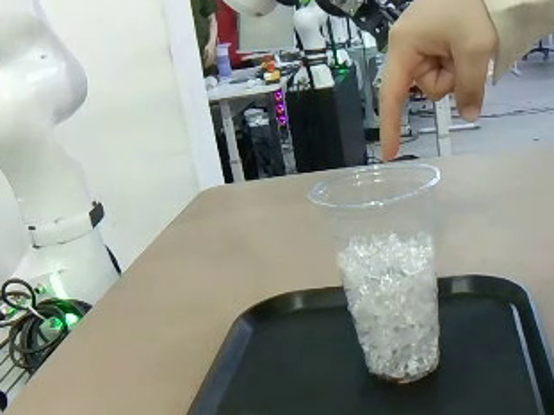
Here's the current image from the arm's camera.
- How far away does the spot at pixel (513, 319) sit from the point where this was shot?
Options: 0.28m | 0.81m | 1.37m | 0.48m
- 0.48m
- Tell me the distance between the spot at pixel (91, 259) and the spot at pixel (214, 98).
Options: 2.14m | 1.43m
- 2.14m
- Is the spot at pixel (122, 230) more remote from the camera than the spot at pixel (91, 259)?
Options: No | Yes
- Yes
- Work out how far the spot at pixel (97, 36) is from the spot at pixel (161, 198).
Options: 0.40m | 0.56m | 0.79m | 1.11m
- 0.56m
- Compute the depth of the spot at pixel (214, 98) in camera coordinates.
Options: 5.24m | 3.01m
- 3.01m
